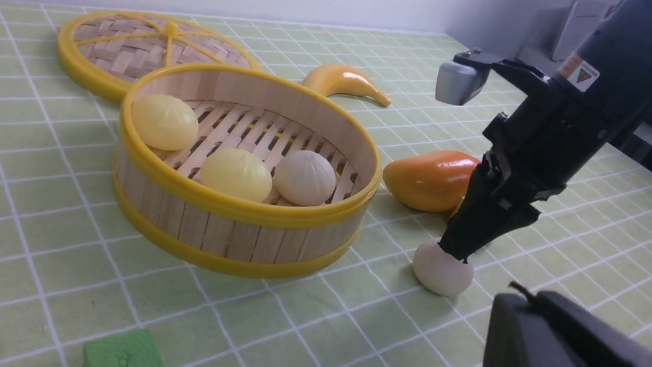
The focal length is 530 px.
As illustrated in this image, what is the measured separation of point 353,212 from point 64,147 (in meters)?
0.251

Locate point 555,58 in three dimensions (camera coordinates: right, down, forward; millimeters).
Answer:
(607, -332, 1436)

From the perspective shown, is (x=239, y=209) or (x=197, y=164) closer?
(x=239, y=209)

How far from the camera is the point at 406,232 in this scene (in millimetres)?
517

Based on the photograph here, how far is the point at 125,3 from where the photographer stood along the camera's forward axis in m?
0.730

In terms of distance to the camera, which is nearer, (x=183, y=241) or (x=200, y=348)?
(x=200, y=348)

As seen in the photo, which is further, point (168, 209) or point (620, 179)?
point (620, 179)

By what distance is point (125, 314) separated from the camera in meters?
0.338

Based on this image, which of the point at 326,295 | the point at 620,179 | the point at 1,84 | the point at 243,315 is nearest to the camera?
the point at 243,315

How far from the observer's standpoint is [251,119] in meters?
0.540

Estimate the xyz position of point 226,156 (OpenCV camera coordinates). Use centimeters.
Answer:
(-7.7, -2.1, 41.3)

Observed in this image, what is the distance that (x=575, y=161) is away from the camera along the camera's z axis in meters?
0.359

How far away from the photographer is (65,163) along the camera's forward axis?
436 mm

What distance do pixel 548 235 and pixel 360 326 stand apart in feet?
1.026

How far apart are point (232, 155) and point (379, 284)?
16.0 cm

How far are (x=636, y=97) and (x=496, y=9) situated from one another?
1019mm

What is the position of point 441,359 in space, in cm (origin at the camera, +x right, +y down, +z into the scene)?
(8.6, 13.1, 39.4)

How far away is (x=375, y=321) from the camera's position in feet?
1.323

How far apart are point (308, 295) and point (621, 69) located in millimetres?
258

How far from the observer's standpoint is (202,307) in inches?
14.24

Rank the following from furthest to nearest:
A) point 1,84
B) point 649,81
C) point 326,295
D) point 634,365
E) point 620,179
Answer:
point 620,179 > point 1,84 > point 326,295 > point 649,81 > point 634,365

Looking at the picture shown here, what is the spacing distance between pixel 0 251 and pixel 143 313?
10.3 centimetres

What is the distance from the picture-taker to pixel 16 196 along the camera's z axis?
1.280 ft
